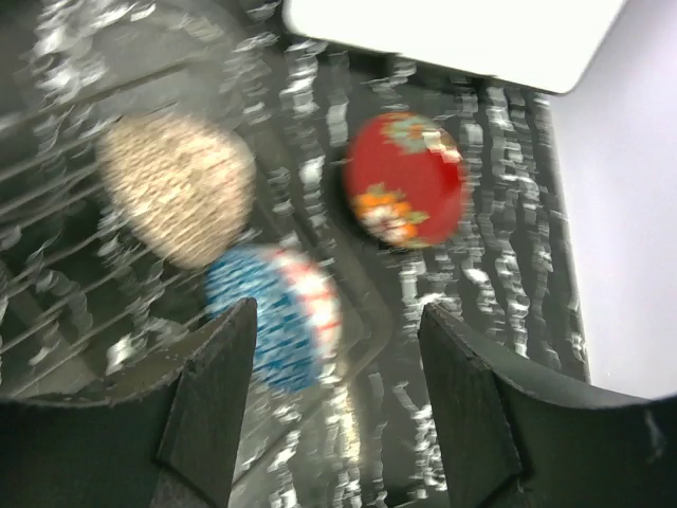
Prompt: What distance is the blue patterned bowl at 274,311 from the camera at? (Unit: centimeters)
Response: 29.0 cm

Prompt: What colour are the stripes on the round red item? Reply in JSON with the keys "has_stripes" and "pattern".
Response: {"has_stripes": false, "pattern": "flowers"}

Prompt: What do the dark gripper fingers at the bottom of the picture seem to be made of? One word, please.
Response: Plastic

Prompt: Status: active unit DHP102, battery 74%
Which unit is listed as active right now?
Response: The active unit is DHP102.

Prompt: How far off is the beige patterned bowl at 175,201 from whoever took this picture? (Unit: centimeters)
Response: 31.4 cm

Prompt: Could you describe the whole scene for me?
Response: A dark gripper reaches towards three colourful patterned pieces that look like small dishes or bowls, resting on or around a rack of thin bars. Below them is a dark, shiny surface with wavy, broken-up reflections. A plain white object fills part of the top edge, and a pale surface lies to the right.

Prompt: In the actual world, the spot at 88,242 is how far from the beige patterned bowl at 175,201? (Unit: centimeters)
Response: 9.7 cm

